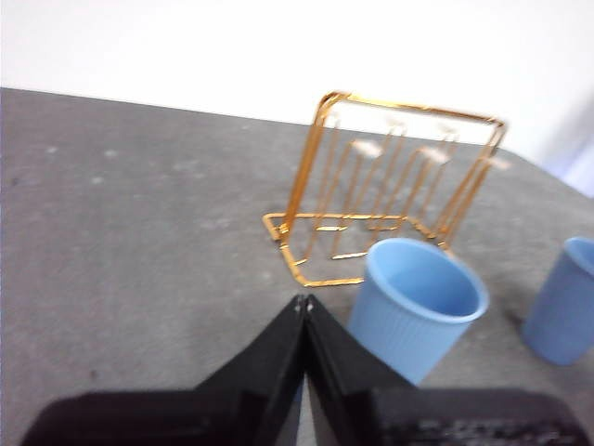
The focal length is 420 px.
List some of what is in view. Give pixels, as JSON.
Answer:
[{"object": "rack", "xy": [390, 186]}]

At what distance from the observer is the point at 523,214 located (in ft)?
2.460

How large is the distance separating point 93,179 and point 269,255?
22.0 centimetres

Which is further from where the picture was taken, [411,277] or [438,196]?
[438,196]

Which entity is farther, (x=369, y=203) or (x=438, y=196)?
(x=438, y=196)

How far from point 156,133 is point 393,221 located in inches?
14.55

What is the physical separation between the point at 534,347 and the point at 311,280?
0.772ft

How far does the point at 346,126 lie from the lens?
89.5 cm

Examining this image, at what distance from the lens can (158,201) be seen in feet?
1.561

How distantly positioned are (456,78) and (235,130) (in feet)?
1.685

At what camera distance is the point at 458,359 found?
1.284 ft

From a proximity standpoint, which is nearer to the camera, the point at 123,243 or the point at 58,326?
the point at 58,326

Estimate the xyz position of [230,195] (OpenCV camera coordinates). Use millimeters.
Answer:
(-92, -35, 530)

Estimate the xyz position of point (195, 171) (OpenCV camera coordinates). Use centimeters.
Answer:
(-14.4, -6.9, 56.0)

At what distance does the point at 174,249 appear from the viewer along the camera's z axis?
41.3 cm

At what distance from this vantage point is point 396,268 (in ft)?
1.063

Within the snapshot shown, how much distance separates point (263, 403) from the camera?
72 millimetres

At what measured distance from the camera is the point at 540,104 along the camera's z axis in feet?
3.443
